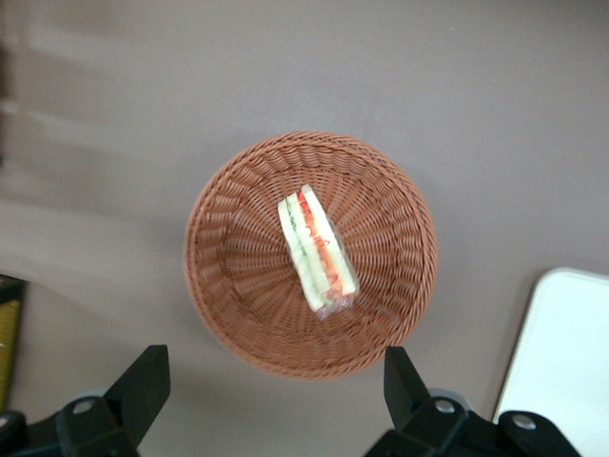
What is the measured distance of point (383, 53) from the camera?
445 millimetres

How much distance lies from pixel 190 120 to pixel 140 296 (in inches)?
9.57

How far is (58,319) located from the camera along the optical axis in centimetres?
50.5

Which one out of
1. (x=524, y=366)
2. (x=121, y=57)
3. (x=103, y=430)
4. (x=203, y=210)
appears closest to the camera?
(x=103, y=430)

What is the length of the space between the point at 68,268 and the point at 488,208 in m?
0.56

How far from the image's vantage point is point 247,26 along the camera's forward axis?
446 millimetres

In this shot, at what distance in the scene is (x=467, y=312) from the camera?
0.48 meters

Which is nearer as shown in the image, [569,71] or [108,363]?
[569,71]

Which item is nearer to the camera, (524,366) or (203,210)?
(203,210)

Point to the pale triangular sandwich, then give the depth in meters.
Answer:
[315,249], 0.385 meters

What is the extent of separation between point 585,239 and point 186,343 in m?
0.54

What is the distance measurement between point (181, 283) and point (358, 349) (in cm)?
24.6

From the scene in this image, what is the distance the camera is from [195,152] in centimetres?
46.8

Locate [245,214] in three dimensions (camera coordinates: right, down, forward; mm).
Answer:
(-78, -24, 463)

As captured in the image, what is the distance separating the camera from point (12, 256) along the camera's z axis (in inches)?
19.48

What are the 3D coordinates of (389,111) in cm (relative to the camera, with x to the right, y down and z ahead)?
(10.2, -15.0, 45.4)

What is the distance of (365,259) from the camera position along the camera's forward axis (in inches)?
18.14

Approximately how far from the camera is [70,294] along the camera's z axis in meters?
0.50

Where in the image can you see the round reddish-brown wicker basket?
(229, 296)
